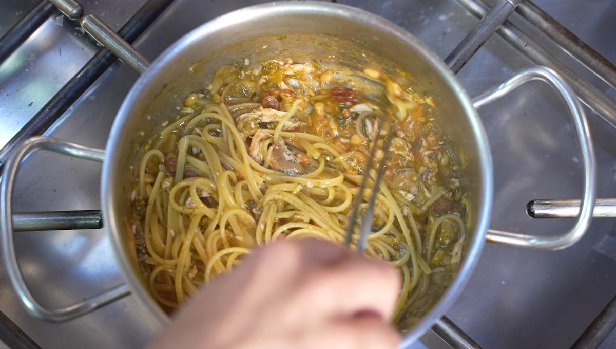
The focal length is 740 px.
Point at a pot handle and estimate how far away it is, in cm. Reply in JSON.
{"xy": [583, 148], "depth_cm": 39.8}
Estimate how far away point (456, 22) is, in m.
0.55
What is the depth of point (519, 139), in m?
0.53
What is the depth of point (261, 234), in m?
0.46
